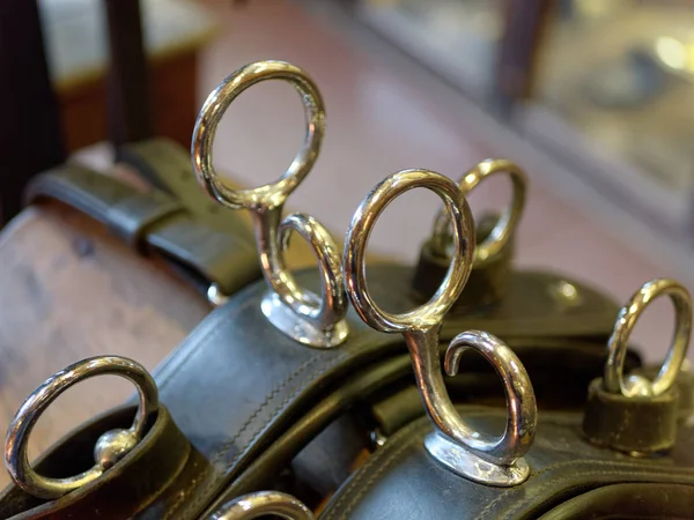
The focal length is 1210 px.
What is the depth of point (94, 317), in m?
0.605
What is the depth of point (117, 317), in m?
0.603
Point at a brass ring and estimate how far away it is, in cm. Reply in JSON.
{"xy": [362, 238], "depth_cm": 42.9}
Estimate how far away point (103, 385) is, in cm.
55.7
